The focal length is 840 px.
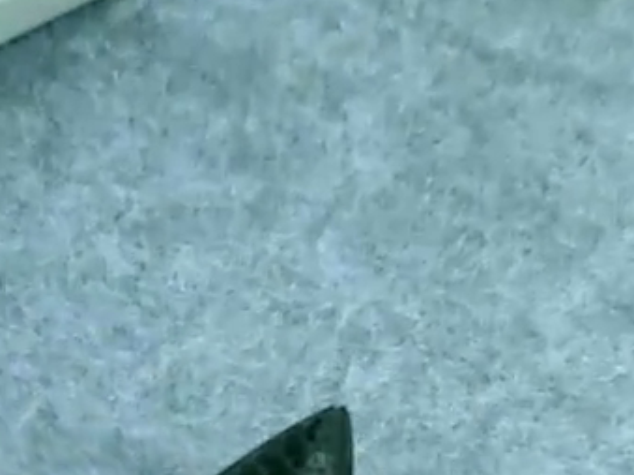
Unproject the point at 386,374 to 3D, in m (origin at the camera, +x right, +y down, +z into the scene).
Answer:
(0.013, 0.027, 0.164)

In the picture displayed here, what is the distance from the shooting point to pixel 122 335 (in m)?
0.168

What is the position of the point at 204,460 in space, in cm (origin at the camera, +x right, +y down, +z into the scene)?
(-2.3, 4.5, 17.2)

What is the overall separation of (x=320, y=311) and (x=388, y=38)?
0.171 ft

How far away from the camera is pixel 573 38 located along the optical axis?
14.9 cm

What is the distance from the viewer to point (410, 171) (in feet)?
0.511

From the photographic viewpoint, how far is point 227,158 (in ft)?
0.522

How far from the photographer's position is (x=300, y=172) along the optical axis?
158 mm

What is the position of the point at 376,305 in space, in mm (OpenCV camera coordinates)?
(11, 13, 161)

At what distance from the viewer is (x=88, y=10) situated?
0.516ft

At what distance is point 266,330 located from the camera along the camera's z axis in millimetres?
165

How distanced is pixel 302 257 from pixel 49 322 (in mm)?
51

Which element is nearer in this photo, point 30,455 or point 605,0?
point 605,0

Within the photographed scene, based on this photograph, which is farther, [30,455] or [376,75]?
[30,455]

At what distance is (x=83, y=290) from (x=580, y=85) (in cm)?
10.1

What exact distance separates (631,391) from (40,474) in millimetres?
120

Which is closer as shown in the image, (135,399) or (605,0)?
(605,0)

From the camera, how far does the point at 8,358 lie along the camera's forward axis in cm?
17.2

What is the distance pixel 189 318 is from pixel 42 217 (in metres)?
0.033

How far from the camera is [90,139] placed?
16.1cm

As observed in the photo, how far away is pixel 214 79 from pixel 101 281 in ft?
0.145
